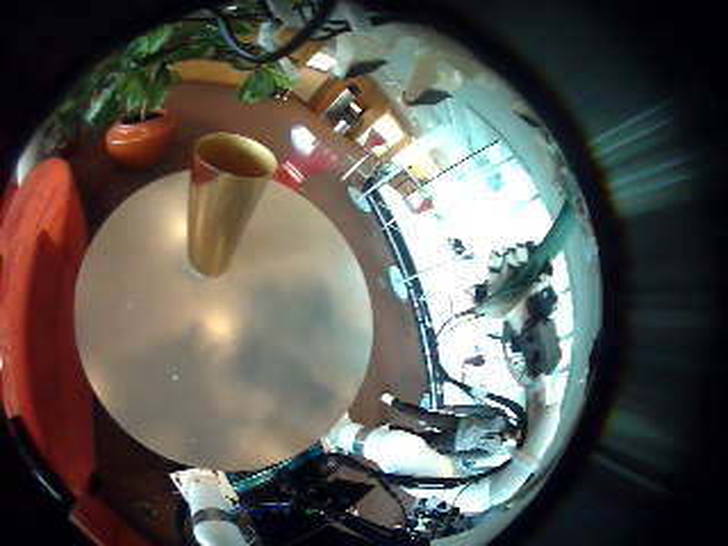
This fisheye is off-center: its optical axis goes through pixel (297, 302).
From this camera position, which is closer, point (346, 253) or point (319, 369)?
point (319, 369)

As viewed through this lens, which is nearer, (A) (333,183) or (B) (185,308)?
(B) (185,308)

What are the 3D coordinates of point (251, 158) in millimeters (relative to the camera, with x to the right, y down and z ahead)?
(-67, -214, 198)

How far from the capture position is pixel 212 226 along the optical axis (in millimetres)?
213

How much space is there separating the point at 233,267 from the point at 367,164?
16.774 feet

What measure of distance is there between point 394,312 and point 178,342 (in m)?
2.601

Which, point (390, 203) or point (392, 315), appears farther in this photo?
point (390, 203)

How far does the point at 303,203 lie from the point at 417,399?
313.8 cm

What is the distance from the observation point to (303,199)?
2.034ft

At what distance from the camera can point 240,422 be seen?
12.09 inches

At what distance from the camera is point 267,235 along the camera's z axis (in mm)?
481

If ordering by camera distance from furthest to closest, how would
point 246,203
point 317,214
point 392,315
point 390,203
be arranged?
point 390,203 → point 392,315 → point 317,214 → point 246,203

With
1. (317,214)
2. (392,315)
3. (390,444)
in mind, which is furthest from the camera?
(392,315)

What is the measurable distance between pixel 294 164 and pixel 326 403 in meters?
1.588

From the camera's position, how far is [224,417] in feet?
0.966

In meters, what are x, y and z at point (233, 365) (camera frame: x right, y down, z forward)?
(-0.136, 0.134, 0.339)

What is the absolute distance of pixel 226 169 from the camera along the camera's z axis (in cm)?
21.2

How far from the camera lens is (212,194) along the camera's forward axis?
163mm

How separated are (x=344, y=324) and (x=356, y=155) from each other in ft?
18.856

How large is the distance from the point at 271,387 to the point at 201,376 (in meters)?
0.159

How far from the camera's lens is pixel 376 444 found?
0.327 meters

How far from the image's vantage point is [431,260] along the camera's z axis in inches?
90.99

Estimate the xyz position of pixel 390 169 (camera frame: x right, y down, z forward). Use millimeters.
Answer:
(2084, -2986, 2858)
